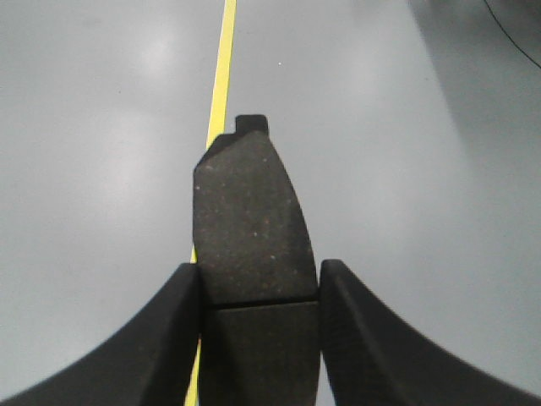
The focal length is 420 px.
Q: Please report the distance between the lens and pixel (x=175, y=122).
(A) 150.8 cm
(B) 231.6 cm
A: A
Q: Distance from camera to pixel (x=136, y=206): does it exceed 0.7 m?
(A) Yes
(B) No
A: A
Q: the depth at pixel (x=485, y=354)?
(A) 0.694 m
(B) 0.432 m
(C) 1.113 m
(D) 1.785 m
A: C
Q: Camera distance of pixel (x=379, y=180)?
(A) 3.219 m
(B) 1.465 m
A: B
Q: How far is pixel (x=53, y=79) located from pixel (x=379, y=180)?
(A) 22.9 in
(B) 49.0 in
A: B
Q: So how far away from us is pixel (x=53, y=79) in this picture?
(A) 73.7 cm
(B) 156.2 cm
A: B
